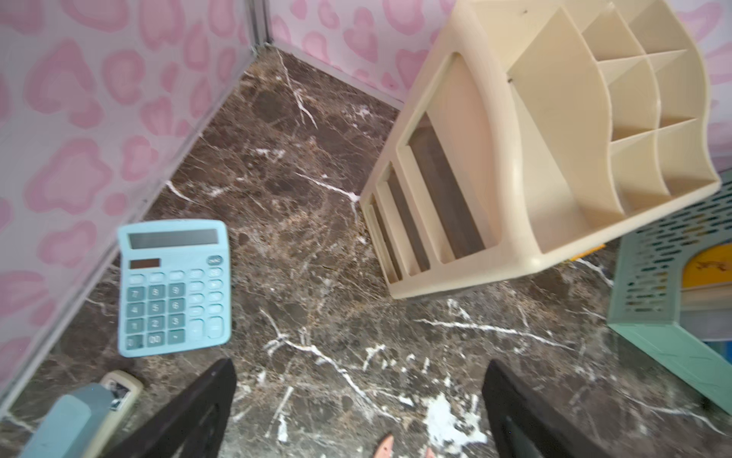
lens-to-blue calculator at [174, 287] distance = 31.0 cm
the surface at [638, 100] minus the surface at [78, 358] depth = -10.0 cm
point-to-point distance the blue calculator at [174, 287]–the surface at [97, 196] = 15.8 cm
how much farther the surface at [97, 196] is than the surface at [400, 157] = 7.5 cm
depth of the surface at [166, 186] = 36.7 cm
